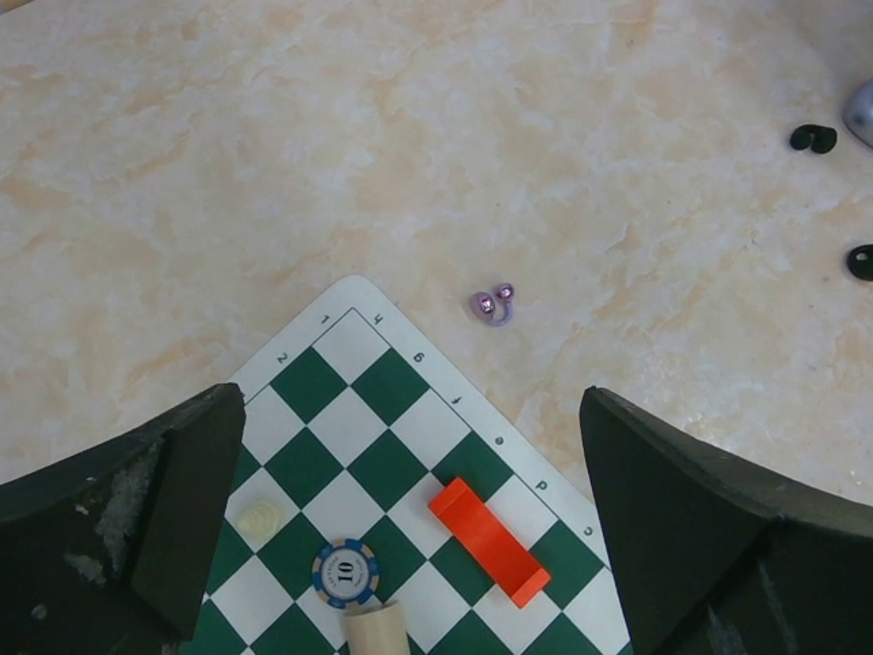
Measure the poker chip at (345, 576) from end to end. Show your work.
Actual span ≈ 3.9 cm
Edges: (345, 539), (345, 607)
Span in pixels = 607 - 539 = 68 px
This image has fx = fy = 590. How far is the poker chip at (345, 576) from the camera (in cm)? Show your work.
Distance = focal length · actual span / span in pixels = 590 · 3.9 / 68 = 33.8 cm
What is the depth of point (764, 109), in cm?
41.7
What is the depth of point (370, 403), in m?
0.38
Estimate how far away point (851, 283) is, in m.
0.38
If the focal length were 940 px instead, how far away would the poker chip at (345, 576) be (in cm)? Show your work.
Distance = focal length · actual span / span in pixels = 940 · 3.9 / 68 = 53.9 cm
